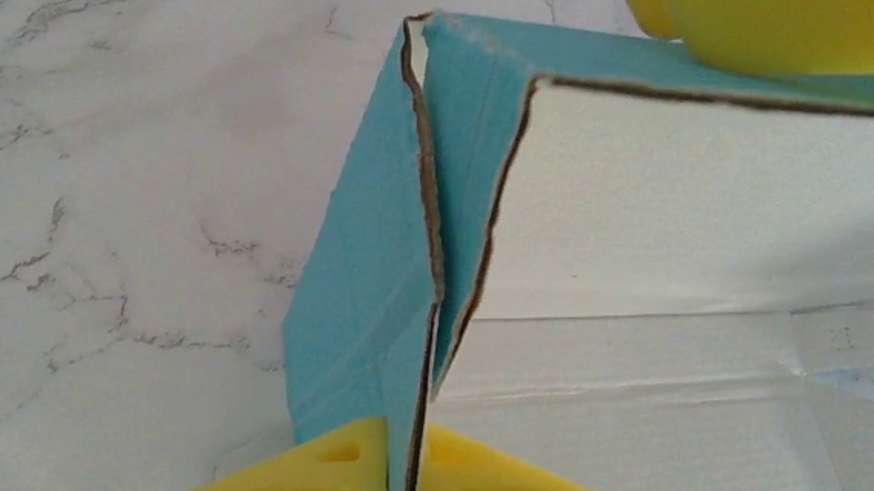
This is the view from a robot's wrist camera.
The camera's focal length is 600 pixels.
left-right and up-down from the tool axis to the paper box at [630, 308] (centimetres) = right: 8, then down: 4
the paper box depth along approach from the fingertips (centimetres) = 11
